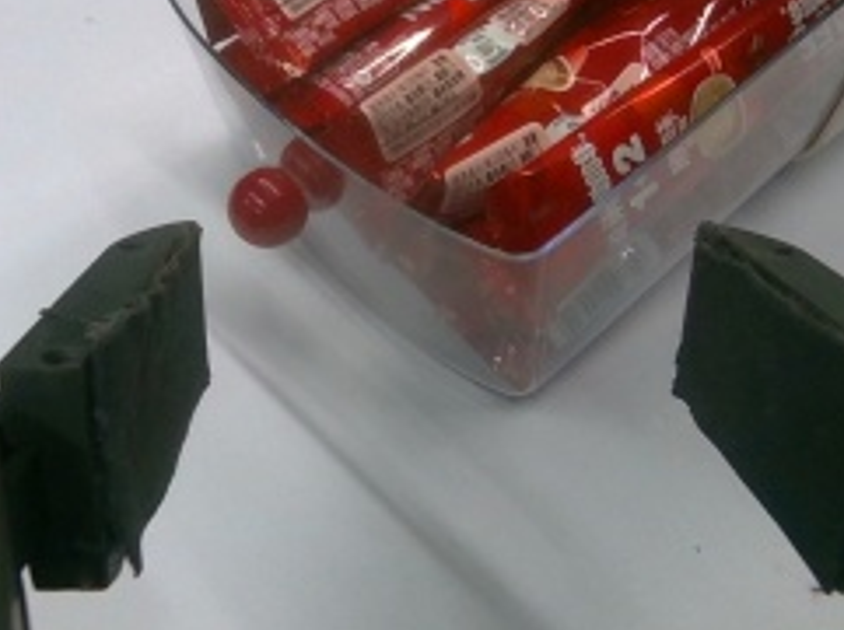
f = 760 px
Q: In the camera image, which one lacks the other on its right side: the red sachet at pixel (551,190) or the shiny red ball-shaped knob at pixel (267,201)? Format: JSON
A: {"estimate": "the red sachet"}
Q: Which way, right or left in the camera's view, would the shiny red ball-shaped knob move if kicked on the side turned away from the red sachet at pixel (551,190)? Format: JSON
A: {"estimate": "right"}
